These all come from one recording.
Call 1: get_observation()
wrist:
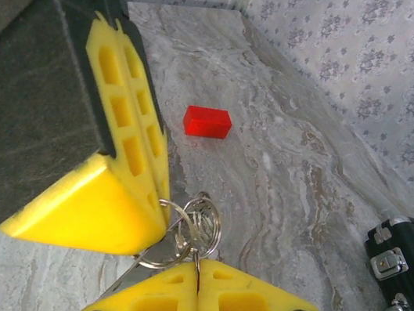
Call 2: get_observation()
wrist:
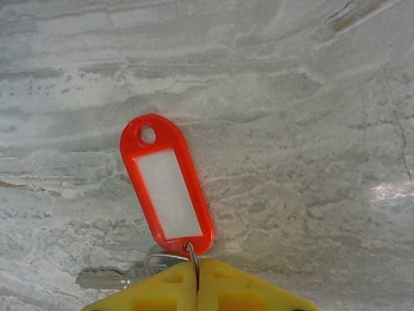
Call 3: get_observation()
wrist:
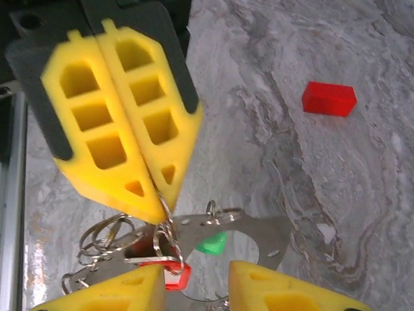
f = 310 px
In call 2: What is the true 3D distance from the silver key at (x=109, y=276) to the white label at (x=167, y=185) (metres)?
approx. 0.050 m
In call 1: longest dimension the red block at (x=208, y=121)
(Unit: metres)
approx. 0.067 m
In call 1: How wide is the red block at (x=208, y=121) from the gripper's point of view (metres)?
approx. 0.041 m
